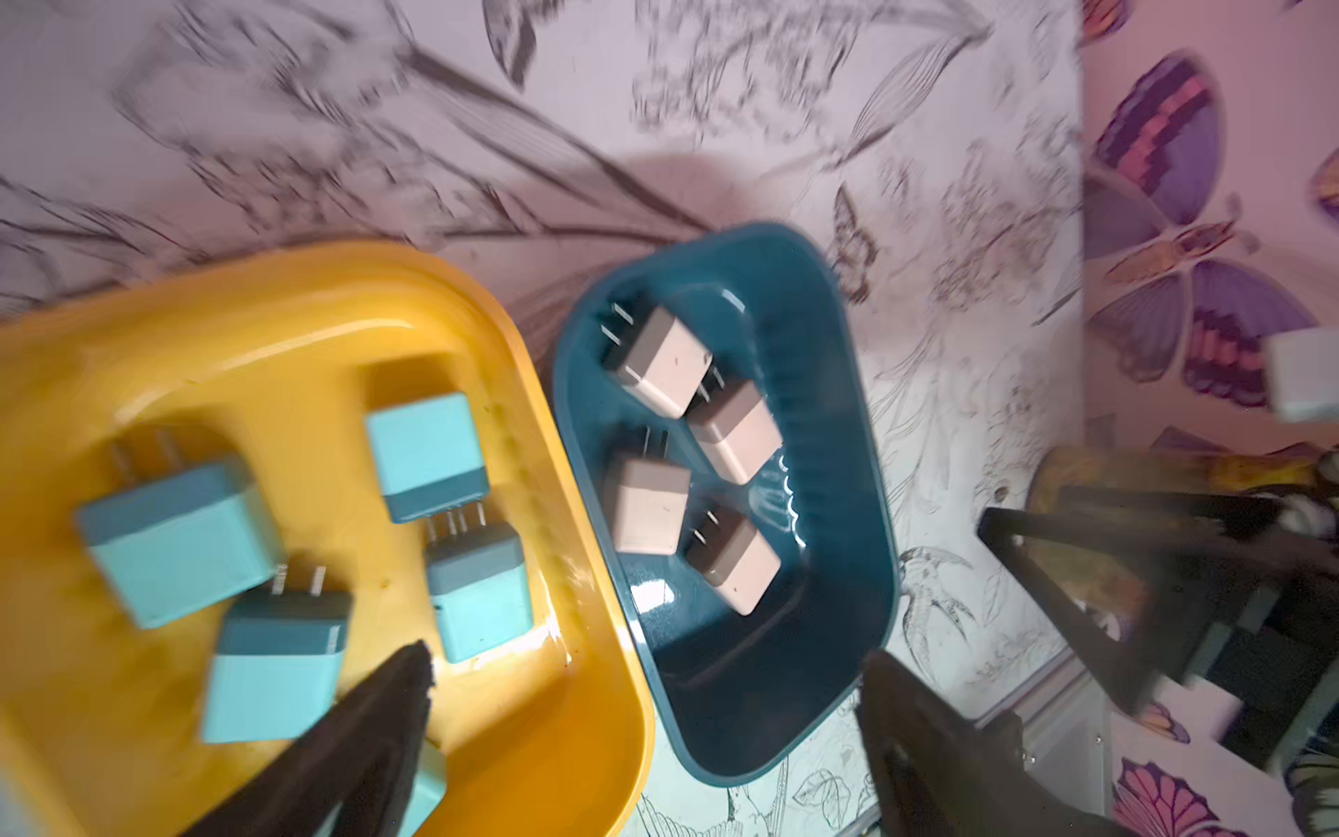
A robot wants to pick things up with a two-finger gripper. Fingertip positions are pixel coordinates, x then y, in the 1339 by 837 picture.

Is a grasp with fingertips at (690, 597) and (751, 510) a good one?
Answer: Yes

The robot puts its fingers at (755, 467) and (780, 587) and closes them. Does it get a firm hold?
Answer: No

